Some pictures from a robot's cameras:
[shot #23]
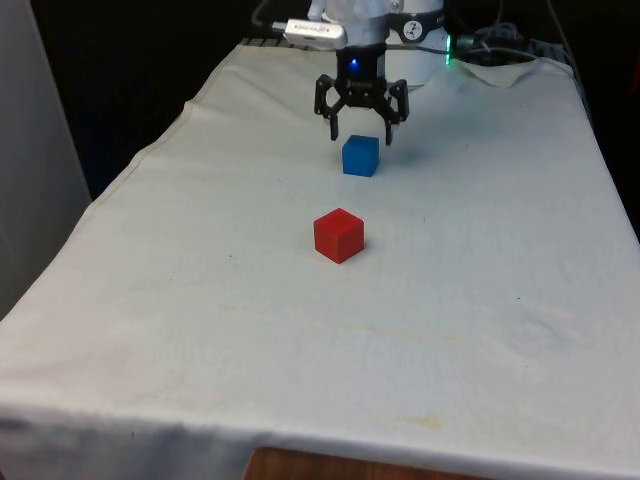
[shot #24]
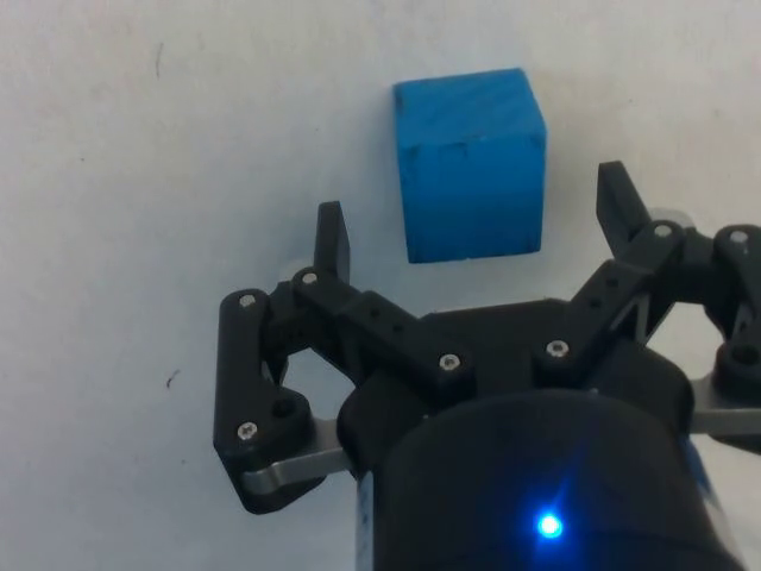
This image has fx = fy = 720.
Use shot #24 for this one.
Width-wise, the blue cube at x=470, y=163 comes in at 47mm.
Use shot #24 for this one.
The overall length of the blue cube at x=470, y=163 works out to 66mm.
